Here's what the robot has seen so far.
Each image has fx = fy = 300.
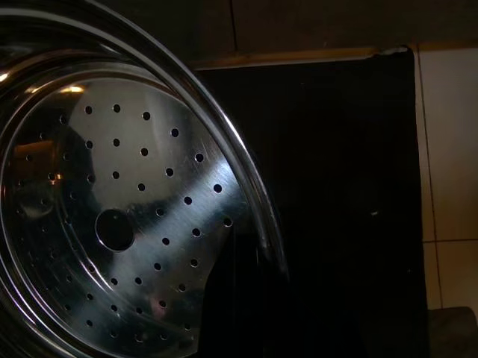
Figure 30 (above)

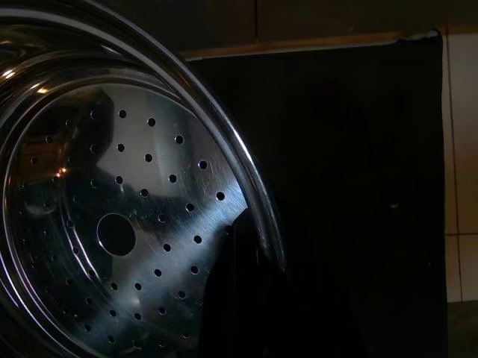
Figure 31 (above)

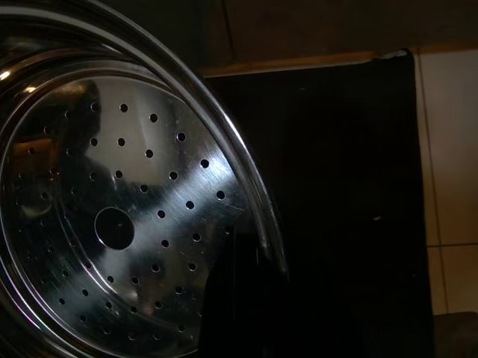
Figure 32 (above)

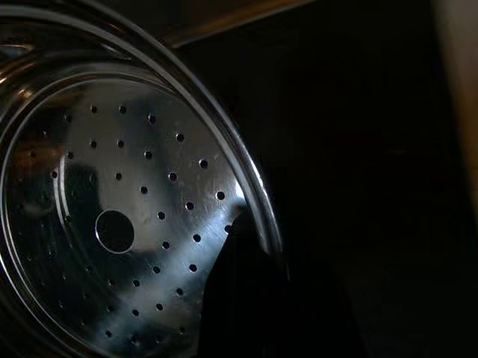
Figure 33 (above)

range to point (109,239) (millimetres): 178
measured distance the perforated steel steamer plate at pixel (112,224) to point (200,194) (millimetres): 61
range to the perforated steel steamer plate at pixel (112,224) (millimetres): 174
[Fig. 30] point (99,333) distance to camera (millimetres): 189
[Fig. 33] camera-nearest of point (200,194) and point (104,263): point (200,194)
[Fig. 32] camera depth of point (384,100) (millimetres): 568
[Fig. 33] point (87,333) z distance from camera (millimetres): 194
